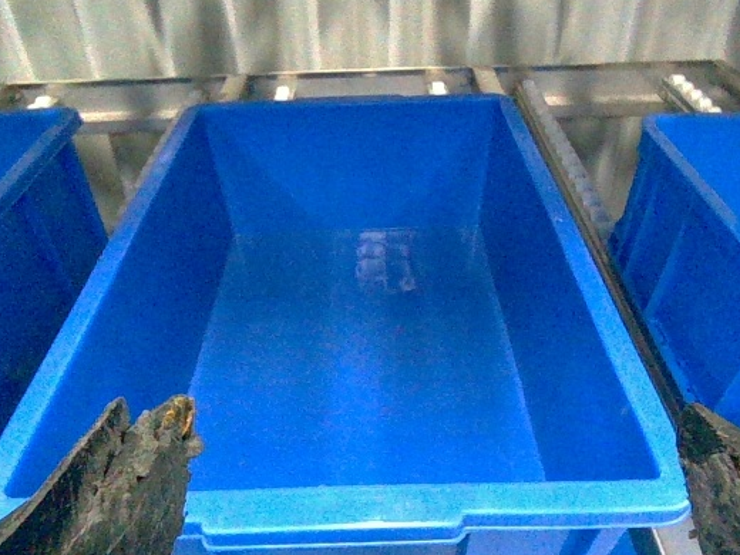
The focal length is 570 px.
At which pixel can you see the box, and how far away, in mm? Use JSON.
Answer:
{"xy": [360, 513], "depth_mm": 257}

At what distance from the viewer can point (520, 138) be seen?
0.59 metres

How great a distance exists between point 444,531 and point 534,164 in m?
0.39

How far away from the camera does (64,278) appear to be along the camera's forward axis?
1.912 feet

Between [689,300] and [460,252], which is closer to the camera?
[689,300]

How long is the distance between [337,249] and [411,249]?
94 mm

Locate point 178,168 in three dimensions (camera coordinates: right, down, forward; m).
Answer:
(-0.192, -0.109, 0.576)

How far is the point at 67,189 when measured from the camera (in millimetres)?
607

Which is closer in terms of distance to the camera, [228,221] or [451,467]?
[451,467]

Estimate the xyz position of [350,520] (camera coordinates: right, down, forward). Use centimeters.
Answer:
(-0.9, 11.1, 25.6)

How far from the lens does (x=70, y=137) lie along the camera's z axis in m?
0.61

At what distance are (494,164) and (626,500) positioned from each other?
0.46 meters

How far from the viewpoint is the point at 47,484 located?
0.08m

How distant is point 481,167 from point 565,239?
0.879 ft

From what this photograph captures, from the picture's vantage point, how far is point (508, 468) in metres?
0.46

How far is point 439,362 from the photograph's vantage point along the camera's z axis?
0.56m

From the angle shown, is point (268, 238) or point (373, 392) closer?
point (373, 392)

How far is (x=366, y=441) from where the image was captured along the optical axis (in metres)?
0.49
